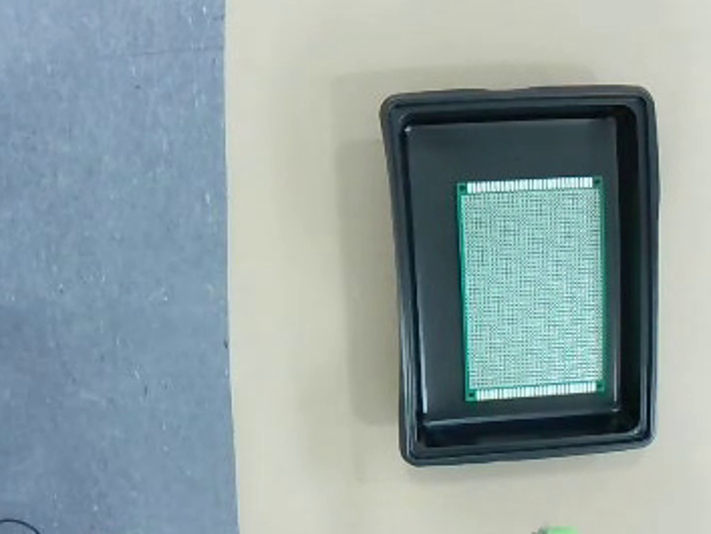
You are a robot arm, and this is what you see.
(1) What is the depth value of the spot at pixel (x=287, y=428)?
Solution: about 15.8 inches
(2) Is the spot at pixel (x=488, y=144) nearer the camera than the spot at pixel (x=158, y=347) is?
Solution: yes
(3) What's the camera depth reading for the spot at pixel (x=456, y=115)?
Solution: about 14.1 inches
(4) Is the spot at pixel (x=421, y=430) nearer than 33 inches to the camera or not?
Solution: yes
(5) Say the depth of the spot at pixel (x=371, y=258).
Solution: about 15.3 inches
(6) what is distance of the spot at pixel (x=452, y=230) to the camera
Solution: about 15.0 inches
